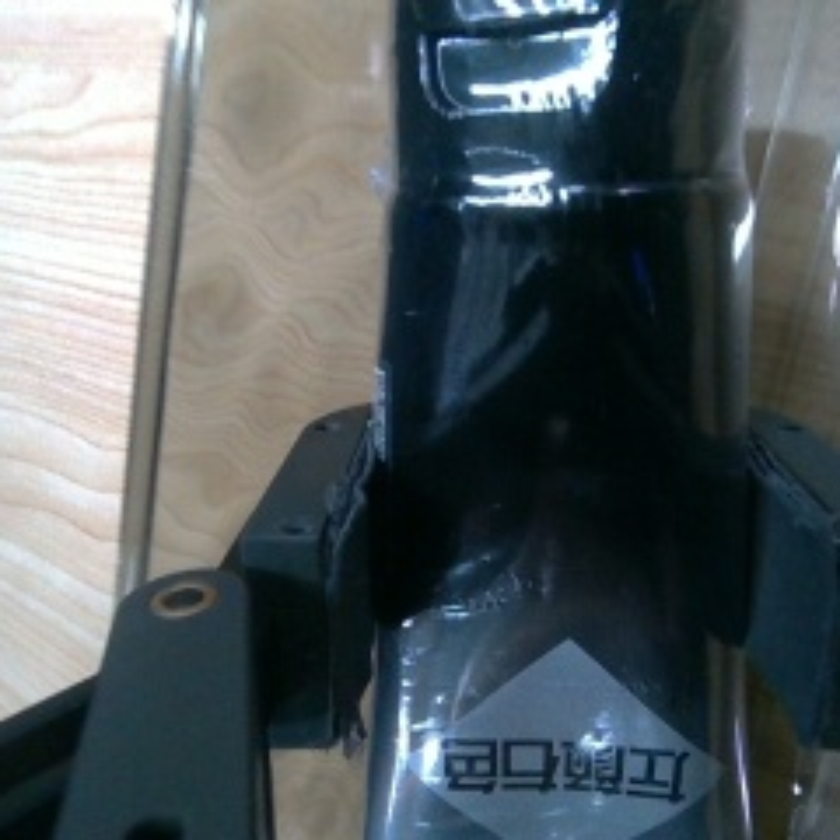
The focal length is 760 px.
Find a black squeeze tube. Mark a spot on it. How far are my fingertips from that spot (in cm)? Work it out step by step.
Where the fingertips would meet: at (545, 463), depth ≈ 11.2 cm
Black squeeze tube: at (561, 533), depth ≈ 7.9 cm
Ahead = object depth − fingertip depth = 7.9 − 11.2 = -3.3 cm
Right of the fingertips ≈ -0.1 cm
Down from the fingertips ≈ 0.5 cm
Distance = √(ahead² + right² + down²) = √((-3.3)² + (-0.1)² + 0.5²) = 3.3 cm
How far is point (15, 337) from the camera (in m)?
0.23
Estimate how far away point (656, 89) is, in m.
0.07
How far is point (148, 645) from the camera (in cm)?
6.1
